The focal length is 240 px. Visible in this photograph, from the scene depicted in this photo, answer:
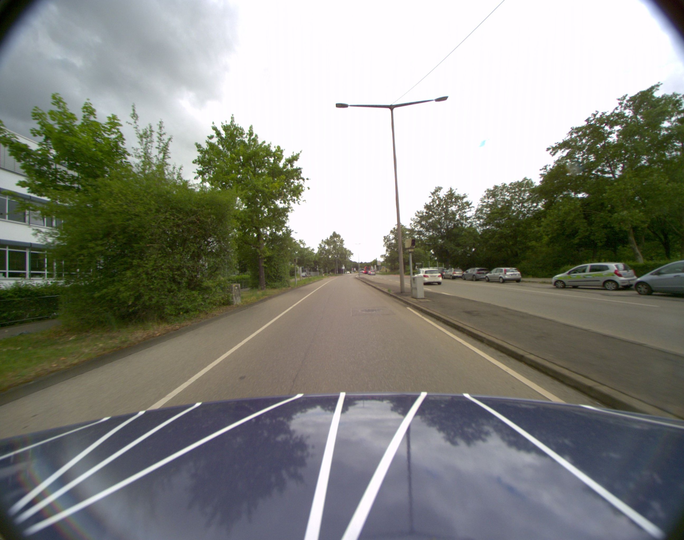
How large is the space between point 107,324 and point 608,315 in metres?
14.8

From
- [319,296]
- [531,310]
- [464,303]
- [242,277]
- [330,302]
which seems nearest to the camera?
[531,310]

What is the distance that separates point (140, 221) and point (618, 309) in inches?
609

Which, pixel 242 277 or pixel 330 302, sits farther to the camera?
pixel 242 277

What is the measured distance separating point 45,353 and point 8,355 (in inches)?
41.3

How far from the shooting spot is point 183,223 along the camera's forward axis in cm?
705

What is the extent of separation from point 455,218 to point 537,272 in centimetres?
1355

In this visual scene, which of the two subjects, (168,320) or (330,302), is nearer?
(168,320)

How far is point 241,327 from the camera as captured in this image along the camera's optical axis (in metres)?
7.64

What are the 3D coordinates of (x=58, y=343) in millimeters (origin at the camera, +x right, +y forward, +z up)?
(-7010, 5904, -1741)

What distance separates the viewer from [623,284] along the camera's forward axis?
42.4 feet

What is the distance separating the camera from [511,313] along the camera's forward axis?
879 cm

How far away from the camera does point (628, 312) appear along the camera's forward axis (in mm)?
8365

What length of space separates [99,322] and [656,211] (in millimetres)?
39272

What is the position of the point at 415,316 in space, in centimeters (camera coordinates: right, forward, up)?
(262, 877, -158)

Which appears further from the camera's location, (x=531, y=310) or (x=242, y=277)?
(x=242, y=277)

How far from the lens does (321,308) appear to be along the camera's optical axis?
11.0 m

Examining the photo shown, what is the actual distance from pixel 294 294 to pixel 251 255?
505 centimetres

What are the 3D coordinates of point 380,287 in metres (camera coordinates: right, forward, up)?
(3.26, 21.17, -1.32)

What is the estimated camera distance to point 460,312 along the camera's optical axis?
8511mm

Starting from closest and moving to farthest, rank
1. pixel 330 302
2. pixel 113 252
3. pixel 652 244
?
1. pixel 113 252
2. pixel 330 302
3. pixel 652 244

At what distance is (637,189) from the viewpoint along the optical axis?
23.3 m

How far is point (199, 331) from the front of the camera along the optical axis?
7161 millimetres
